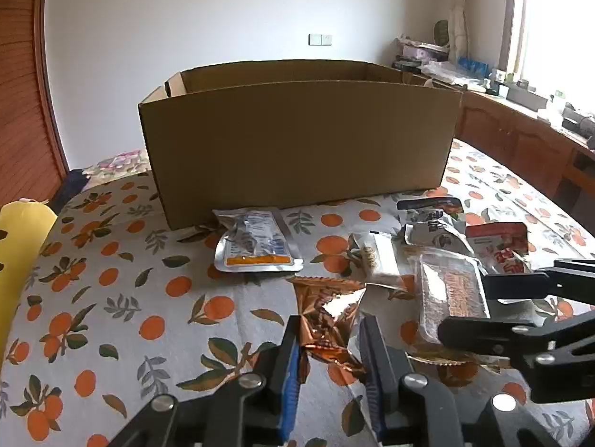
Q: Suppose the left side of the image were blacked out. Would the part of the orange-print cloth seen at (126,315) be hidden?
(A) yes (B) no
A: A
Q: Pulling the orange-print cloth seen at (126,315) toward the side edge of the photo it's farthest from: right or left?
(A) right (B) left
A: A
